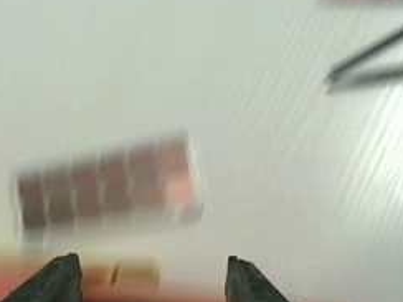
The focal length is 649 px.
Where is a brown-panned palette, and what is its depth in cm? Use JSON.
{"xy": [106, 188], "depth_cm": 42.6}
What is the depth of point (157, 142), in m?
0.42
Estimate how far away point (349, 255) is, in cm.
38.0
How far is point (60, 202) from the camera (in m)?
0.44
